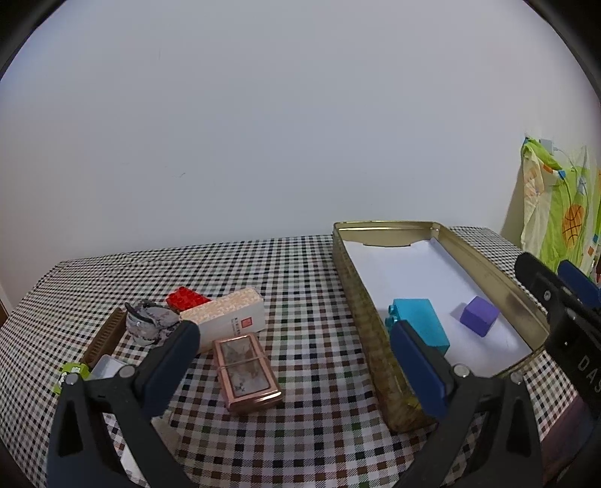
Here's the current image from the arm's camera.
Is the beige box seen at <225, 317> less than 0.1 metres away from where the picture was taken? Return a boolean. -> False
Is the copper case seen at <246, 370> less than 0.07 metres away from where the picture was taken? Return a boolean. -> False
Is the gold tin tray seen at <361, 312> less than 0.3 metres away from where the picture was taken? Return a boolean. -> True
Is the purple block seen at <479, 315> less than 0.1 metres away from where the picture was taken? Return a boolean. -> False
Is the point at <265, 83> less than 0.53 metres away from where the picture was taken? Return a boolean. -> True
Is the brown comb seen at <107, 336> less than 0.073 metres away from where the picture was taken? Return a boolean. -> False
